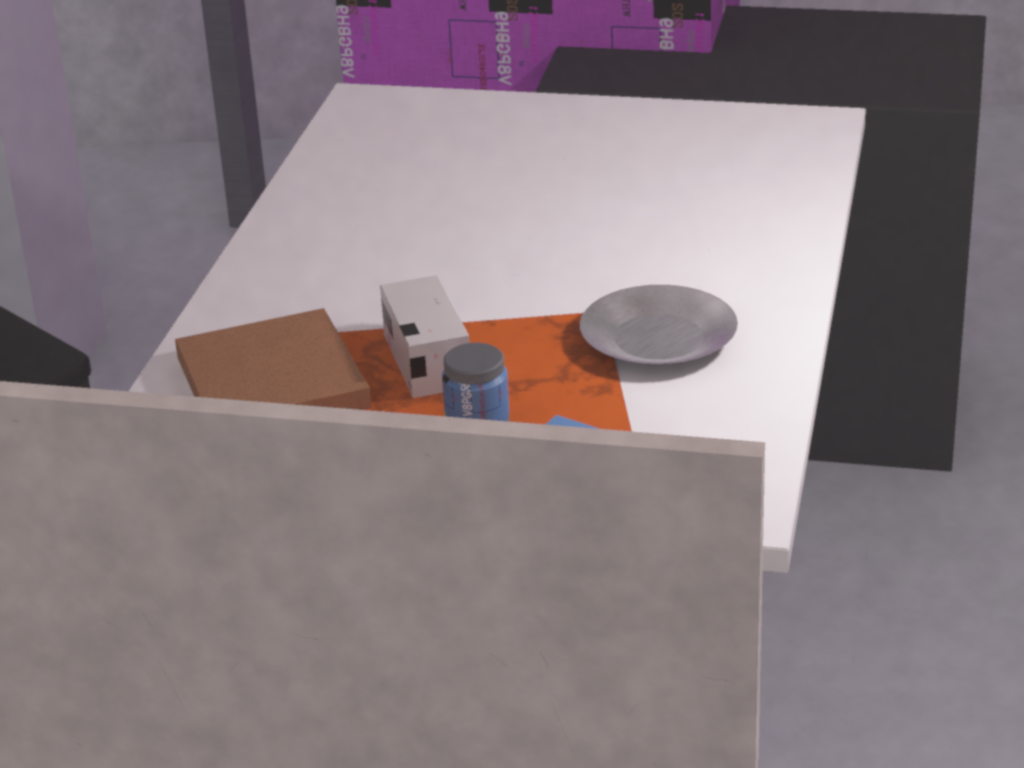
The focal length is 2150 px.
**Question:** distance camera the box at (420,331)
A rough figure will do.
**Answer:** 2.3 m.

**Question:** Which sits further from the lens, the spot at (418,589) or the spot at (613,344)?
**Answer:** The spot at (613,344).

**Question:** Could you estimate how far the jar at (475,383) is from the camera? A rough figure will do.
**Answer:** 2.1 m.

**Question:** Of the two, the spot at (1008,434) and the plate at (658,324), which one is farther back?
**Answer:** The spot at (1008,434).

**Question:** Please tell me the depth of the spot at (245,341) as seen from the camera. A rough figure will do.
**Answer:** 2.4 m.

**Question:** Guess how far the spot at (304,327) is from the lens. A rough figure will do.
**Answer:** 2.4 m.

